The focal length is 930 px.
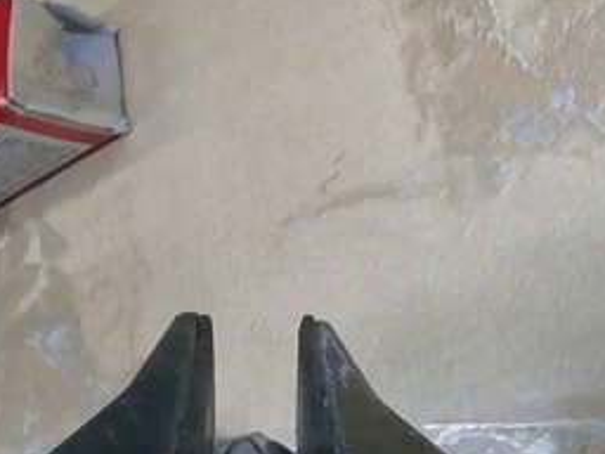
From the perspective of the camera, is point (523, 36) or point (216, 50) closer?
point (523, 36)

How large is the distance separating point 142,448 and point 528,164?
0.130 meters

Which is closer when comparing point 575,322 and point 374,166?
point 575,322

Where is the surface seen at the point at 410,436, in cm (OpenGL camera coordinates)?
(1.1, -2.2, -9.8)

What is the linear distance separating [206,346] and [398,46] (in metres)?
0.122

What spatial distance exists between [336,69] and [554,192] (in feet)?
0.236

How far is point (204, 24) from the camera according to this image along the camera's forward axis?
0.919 ft

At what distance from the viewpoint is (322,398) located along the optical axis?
108mm

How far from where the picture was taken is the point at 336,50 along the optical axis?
243mm

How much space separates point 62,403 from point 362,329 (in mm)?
107

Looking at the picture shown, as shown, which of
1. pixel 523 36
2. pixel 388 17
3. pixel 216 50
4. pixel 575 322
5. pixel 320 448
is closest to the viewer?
pixel 320 448

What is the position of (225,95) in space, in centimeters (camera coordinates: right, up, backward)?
(-2.2, 3.7, -26.5)

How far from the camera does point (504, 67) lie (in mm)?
209

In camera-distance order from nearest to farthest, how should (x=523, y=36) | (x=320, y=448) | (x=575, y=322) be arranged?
(x=320, y=448), (x=575, y=322), (x=523, y=36)

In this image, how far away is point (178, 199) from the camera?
0.266 m

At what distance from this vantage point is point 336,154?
23.4cm

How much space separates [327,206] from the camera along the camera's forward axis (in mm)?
231

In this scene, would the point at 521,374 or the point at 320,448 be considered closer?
the point at 320,448

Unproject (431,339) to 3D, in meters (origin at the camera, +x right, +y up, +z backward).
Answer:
(0.028, -0.024, -0.203)

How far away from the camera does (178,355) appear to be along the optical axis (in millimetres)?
125

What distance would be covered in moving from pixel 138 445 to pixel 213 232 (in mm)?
162

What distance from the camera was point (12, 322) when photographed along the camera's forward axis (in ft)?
0.984

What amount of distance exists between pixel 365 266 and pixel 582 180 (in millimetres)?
54
